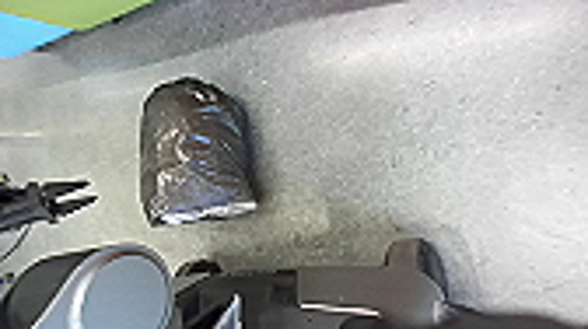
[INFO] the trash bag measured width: 22.2cm
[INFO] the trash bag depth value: 64.5cm
